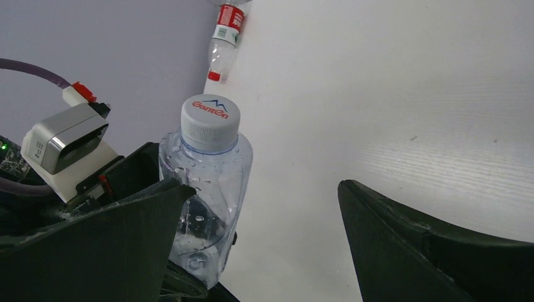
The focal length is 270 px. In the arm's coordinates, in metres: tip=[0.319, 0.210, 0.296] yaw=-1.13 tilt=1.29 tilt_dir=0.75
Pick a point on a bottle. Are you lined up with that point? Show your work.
Bottle: pixel (204, 182)
Spot straight below the gripper: (429, 209)
Gap right in the image ≈ -0.016 m
Gap up in the image ≈ -0.001 m
Image right, in the arm's axes = (cos(yaw), sin(yaw)) = (cos(-1.13), sin(-1.13)) = (0.427, -0.904)
Image up, in the arm's axes = (-sin(yaw), cos(yaw)) = (0.904, 0.427)
Move = gap right · image right + gap up · image up = -0.016 · (0.427, -0.904) + (-0.001) · (0.904, 0.427) = (-0.008, 0.014) m
Goal = tip + move = (0.319, 0.210) + (-0.008, 0.014) = (0.311, 0.224) m
Distance to move = √((-0.008)² + 0.014²) = 0.016 m
Lined up (within 0.02 m)? 0.016 < 0.02, so yes
